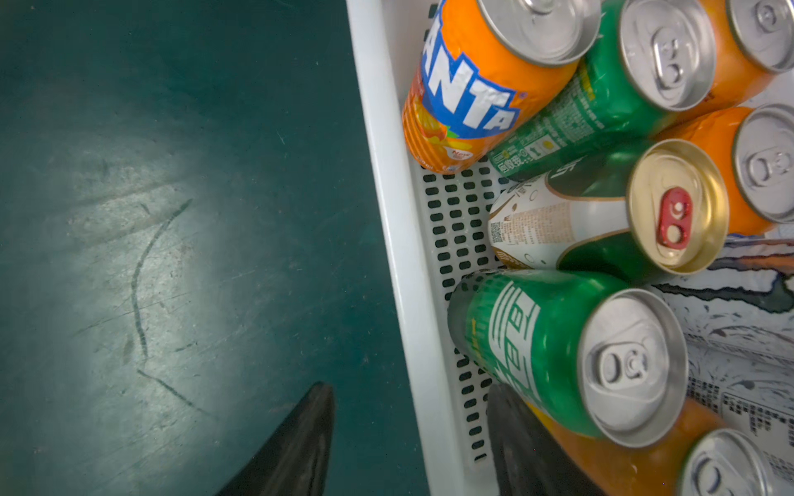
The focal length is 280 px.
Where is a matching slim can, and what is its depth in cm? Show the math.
Pixel: (577, 338)
Edge pixels: (542, 410), (598, 273)
Size in the image = √((598 − 542)² + (410 − 273)²) = 148 px
Actual size ≈ 6.4 cm
Depth = focal length × actual size / size in the image = 280 × 6.4 / 148 = 12.1 cm
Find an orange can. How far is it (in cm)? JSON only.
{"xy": [503, 50], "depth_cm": 11.5}
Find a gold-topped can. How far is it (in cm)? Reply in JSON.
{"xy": [624, 214], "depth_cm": 12.5}
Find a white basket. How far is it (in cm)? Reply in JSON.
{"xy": [436, 246], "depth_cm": 22.2}
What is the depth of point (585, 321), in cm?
11.6
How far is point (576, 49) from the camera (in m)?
0.124
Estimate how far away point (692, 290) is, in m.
0.156
